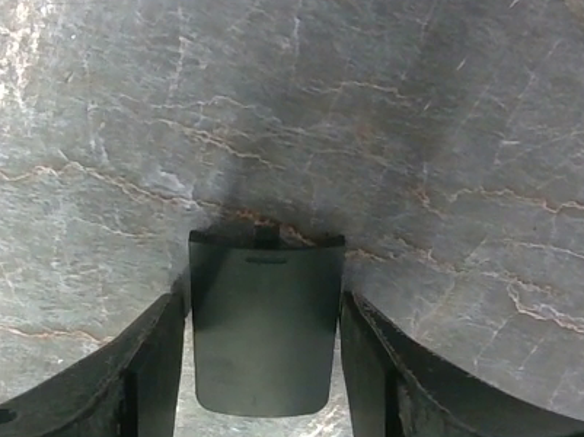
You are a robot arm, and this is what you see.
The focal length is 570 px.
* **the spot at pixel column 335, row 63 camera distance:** 123 mm
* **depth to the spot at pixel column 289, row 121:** 128 mm
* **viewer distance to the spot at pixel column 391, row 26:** 120 mm
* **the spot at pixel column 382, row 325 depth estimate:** 117 mm
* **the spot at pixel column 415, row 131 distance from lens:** 130 mm
